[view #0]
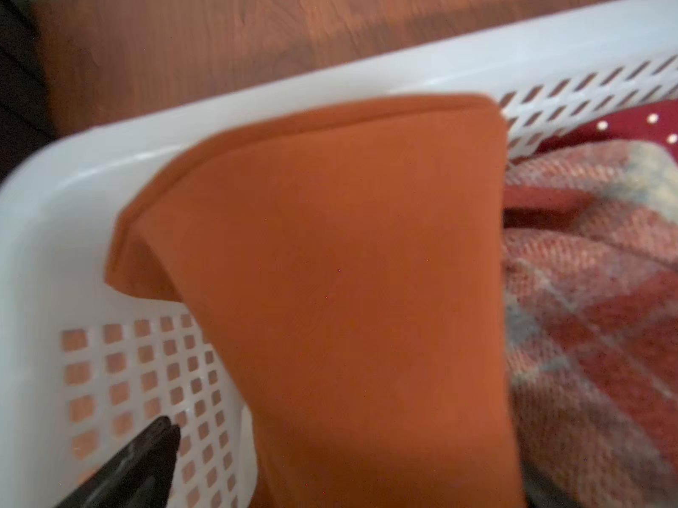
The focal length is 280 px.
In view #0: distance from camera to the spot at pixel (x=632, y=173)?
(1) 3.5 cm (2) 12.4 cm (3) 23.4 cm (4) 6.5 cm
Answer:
2
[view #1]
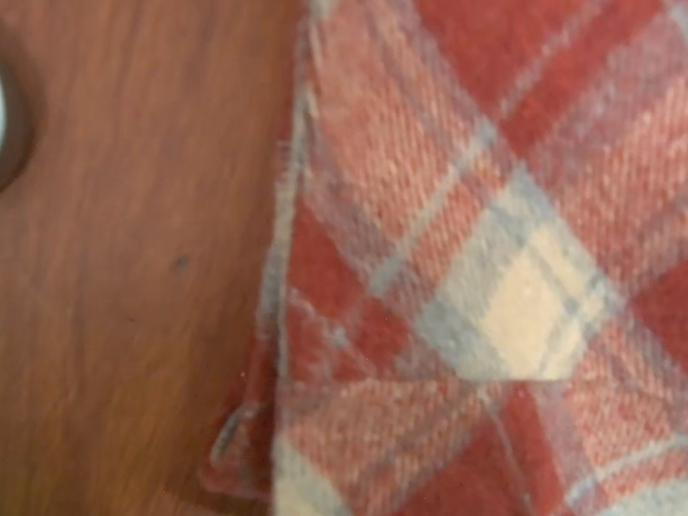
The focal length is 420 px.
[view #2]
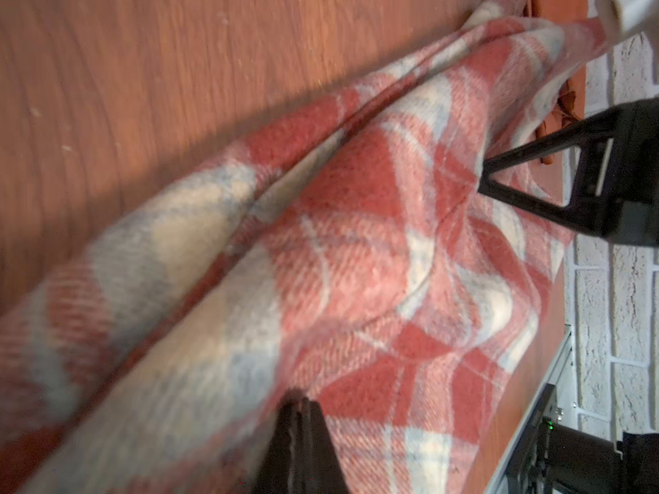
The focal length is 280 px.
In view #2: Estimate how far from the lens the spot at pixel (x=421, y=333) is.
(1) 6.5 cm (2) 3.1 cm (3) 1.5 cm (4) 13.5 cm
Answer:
4
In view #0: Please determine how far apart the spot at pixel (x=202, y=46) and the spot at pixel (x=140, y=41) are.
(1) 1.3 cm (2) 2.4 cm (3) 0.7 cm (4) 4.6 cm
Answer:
4
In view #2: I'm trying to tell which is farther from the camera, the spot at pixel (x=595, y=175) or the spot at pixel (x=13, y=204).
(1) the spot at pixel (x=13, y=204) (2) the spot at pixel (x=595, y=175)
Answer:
2
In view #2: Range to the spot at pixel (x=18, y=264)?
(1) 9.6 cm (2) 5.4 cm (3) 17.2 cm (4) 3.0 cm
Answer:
2
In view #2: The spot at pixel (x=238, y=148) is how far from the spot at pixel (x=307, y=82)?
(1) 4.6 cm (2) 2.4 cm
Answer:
1
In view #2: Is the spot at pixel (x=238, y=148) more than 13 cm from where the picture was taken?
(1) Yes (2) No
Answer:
2
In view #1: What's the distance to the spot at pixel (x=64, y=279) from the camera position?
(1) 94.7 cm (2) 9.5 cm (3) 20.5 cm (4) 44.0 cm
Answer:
2
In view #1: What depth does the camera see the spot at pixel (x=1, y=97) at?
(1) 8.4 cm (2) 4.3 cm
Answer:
1
